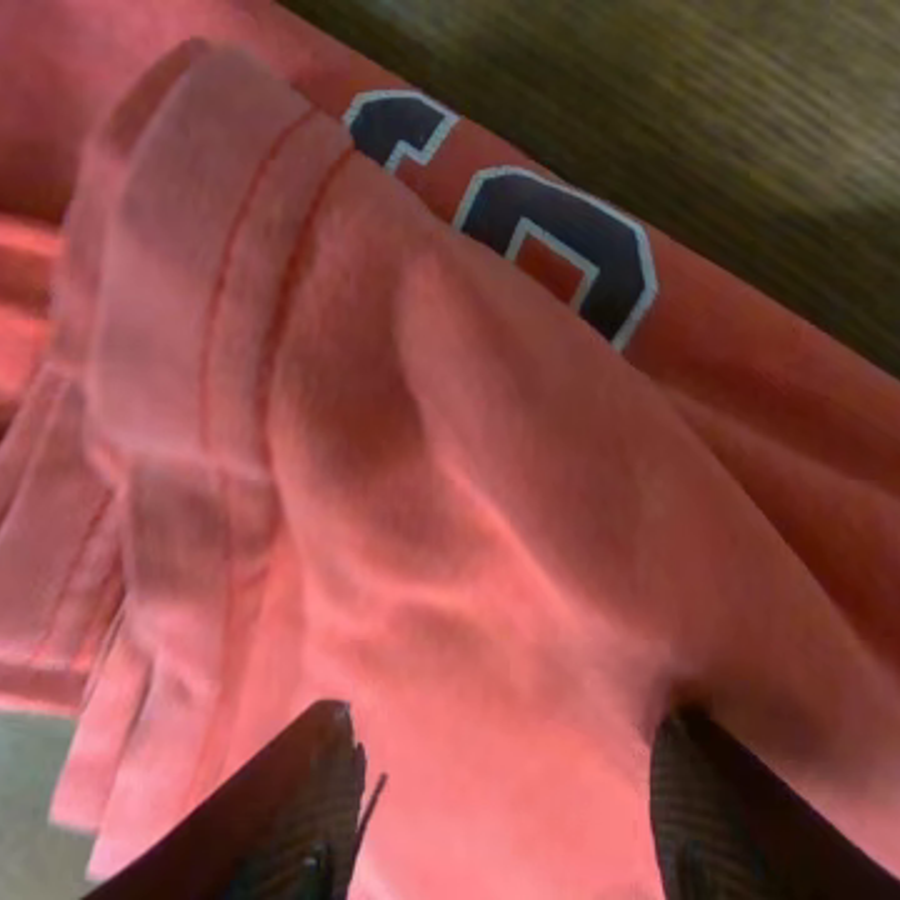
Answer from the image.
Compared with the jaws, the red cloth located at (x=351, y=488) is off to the left.
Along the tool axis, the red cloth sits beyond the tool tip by 1.4 cm.
